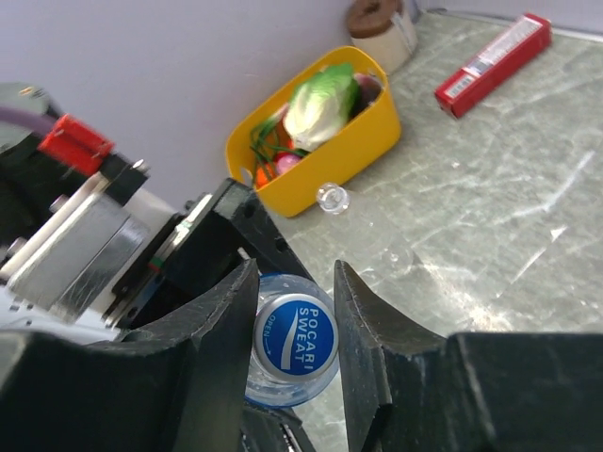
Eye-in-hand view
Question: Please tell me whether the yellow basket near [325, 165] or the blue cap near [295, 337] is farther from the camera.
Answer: The yellow basket.

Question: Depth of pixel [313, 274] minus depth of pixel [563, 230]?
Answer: 168 mm.

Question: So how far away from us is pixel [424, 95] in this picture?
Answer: 679 mm.

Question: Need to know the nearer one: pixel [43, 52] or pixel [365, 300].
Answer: Pixel [365, 300].

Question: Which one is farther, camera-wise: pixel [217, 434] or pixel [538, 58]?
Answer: Pixel [538, 58].

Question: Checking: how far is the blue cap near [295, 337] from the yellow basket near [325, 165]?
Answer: 502 mm.

